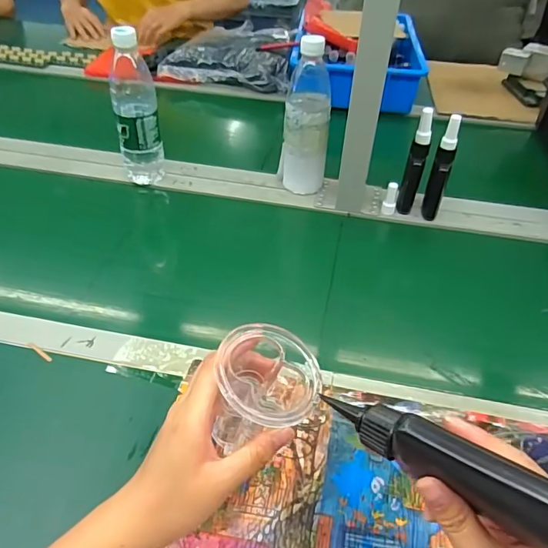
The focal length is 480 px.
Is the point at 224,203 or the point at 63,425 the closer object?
the point at 63,425

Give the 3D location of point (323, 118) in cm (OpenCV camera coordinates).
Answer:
(7.2, -22.5, 68.8)

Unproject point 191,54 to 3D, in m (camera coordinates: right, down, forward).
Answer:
(-0.179, -0.476, 1.034)

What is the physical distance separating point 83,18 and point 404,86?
0.90m

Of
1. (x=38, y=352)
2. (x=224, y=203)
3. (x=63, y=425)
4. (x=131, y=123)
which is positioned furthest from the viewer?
(x=224, y=203)

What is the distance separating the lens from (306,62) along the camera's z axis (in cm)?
65.4

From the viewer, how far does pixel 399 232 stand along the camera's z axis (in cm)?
77.4

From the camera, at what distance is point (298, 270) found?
0.90 meters

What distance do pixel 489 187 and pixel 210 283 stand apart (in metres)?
0.77

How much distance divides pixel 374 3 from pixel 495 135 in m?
0.75

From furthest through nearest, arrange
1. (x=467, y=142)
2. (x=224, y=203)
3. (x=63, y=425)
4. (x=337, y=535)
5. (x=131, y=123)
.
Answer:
(x=467, y=142) > (x=224, y=203) > (x=131, y=123) > (x=63, y=425) > (x=337, y=535)

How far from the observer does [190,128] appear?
44.90 inches

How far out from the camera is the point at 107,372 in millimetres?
504

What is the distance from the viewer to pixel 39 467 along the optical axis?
1.432 ft

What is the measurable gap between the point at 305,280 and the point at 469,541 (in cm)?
69.2

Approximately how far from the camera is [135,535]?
29.9cm

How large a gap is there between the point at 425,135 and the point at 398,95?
36.0 centimetres

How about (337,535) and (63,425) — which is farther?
(63,425)

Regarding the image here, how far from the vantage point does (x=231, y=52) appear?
1.03 metres

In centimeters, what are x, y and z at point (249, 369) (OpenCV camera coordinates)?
(-1.8, 6.9, 34.7)

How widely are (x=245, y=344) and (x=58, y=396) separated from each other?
0.865 feet

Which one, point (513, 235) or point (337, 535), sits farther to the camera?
point (513, 235)

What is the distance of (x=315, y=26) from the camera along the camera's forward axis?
3.428 feet
